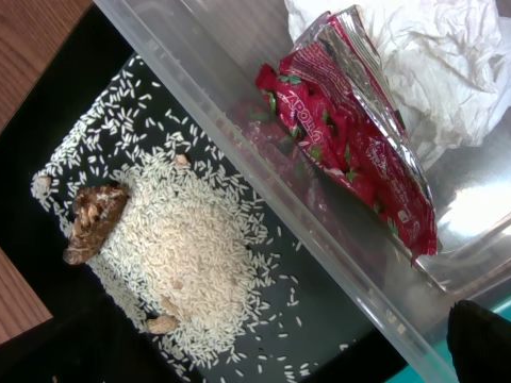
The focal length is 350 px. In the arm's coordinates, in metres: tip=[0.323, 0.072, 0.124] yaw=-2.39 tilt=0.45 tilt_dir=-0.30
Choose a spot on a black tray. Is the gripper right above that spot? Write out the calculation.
Black tray: pixel (94, 54)
Going straight down, the gripper lands at: (330, 232)
Error right in the image ~ -0.157 m
Error up in the image ~ 0.114 m
Image right, in the arm's axes = (cos(yaw), sin(yaw)) = (cos(-2.39), sin(-2.39)) = (-0.731, -0.683)
Image up, in the arm's axes = (-sin(yaw), cos(yaw)) = (0.683, -0.731)
Move = error right * image right + error up * image up = -0.157 * (-0.731, -0.683) + 0.114 * (0.683, -0.731) = (0.193, 0.024) m
Target = tip + move = (0.323, 0.072) + (0.193, 0.024) = (0.516, 0.096) m
Distance to move = sqrt(0.193**2 + 0.024**2) = 0.194 m
Lined up (within 0.02 m)? 0.194 >= 0.02, so no
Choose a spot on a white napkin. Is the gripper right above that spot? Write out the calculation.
White napkin: pixel (462, 54)
Going straight down, the gripper lands at: (330, 232)
Error right in the image ~ 0.064 m
Error up in the image ~ 0.095 m
Image right, in the arm's axes = (cos(yaw), sin(yaw)) = (cos(-2.39), sin(-2.39)) = (-0.731, -0.683)
Image up, in the arm's axes = (-sin(yaw), cos(yaw)) = (0.683, -0.731)
Move = error right * image right + error up * image up = 0.064 * (-0.731, -0.683) + 0.095 * (0.683, -0.731) = (0.018, -0.113) m
Target = tip + move = (0.323, 0.072) + (0.018, -0.113) = (0.341, -0.041) m
Distance to move = sqrt(0.018**2 + (-0.113)**2) = 0.114 m
Lined up (within 0.02 m)? 0.114 >= 0.02, so no
